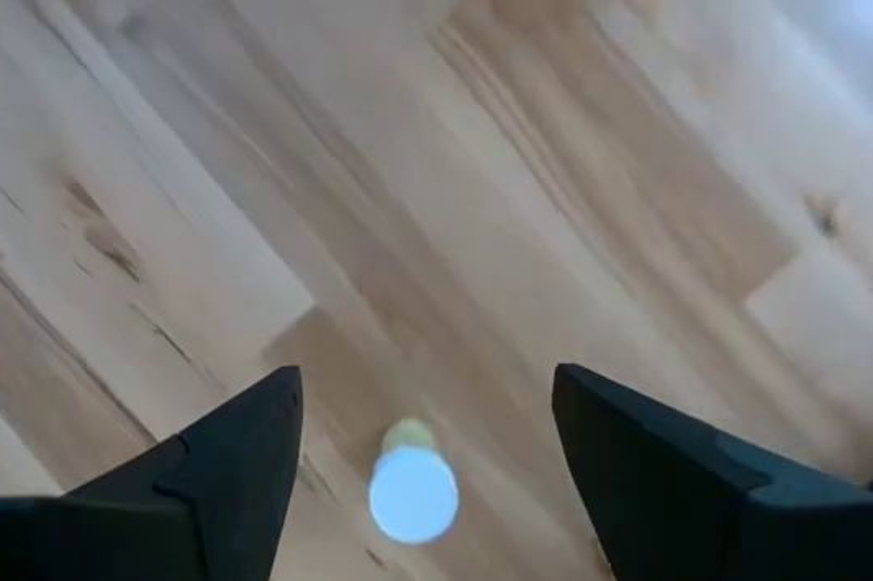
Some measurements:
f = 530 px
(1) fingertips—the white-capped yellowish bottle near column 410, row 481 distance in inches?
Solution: 2.3
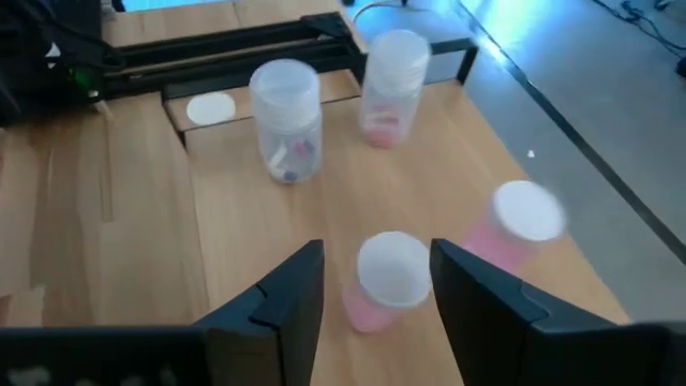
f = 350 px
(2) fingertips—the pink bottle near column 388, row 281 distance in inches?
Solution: 0.4
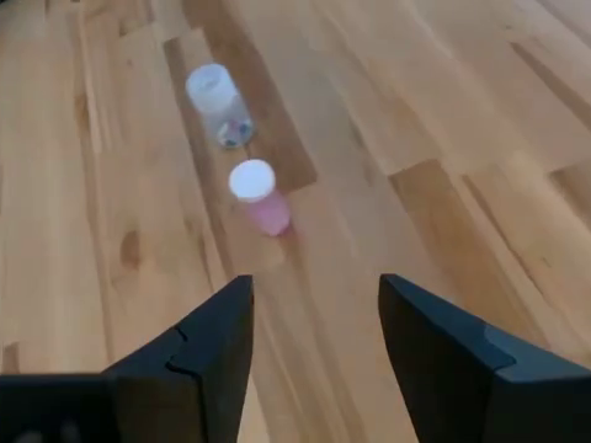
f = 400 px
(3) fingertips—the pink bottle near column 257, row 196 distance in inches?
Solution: 5.1
